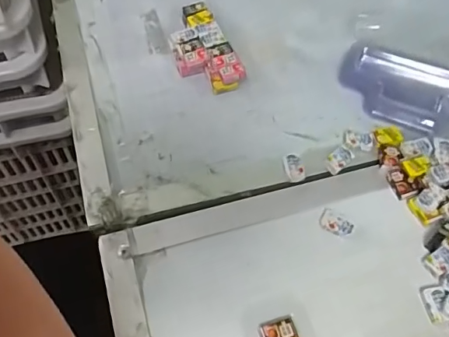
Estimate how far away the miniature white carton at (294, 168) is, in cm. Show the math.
Endpoints: (290, 153), (298, 182)
True size ≈ 2.6 cm
Size in the image = √((298 − 290)² + (182 − 153)²) = 30 px
Focal length ≈ 460 px
Distance from the camera = focal length × true size ÷ size in the image = 460 × 2.6 ÷ 30 = 39.9 cm
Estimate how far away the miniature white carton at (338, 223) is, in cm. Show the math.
Endpoints: (320, 214), (351, 233)
True size ≈ 3.0 cm
Size in the image = √((351 − 320)² + (233 − 214)²) = 36 px
Distance from the camera = focal length × true size ÷ size in the image = 460 × 3.0 ÷ 36 = 38.3 cm
